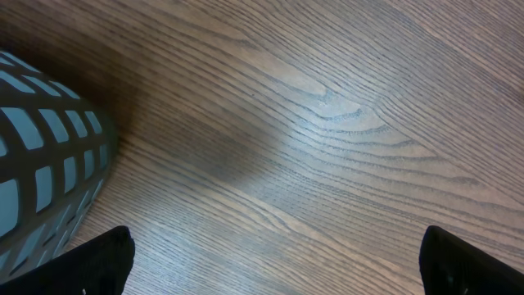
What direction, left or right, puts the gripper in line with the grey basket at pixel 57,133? left
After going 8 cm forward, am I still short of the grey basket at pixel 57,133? No
